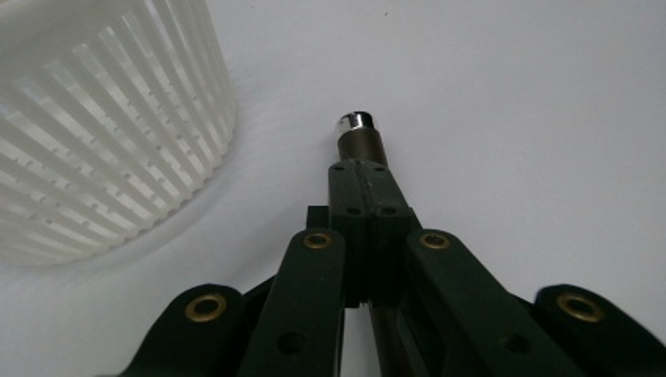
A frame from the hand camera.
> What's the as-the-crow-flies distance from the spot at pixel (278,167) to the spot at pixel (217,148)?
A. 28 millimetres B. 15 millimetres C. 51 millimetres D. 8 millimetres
A
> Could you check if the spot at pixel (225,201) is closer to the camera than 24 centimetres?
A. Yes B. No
A
